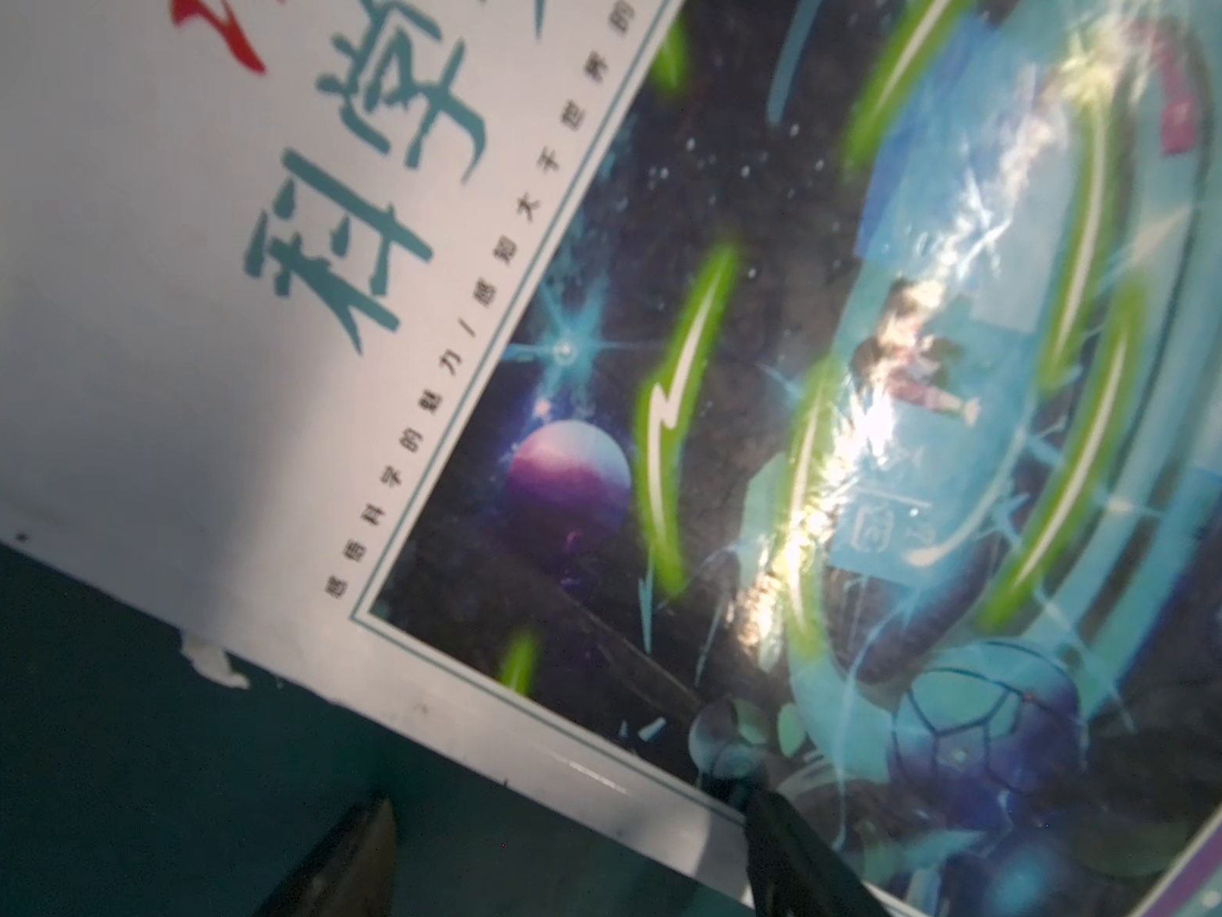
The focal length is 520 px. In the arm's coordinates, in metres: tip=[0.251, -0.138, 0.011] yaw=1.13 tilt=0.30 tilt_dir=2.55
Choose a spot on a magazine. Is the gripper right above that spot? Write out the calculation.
Magazine: at (75, 243)
Where the gripper would land: (573, 784)
Offset right in the image ~ -0.068 m
Offset up in the image ~ 0.085 m
Image right, in the arm's axes = (cos(yaw), sin(yaw)) = (cos(1.13), sin(1.13)) = (0.427, 0.904)
Image up, in the arm's axes = (-sin(yaw), cos(yaw)) = (-0.904, 0.427)
Move = offset right * image right + offset up * image up = -0.068 * (0.427, 0.904) + 0.085 * (-0.904, 0.427) = (-0.106, -0.025) m
Goal = tip + move = (0.251, -0.138) + (-0.106, -0.025) = (0.145, -0.163) m
Length of the move = sqrt((-0.106)**2 + (-0.025)**2) = 0.109 m
Lined up (within 0.02 m)? 0.109 >= 0.02, so no
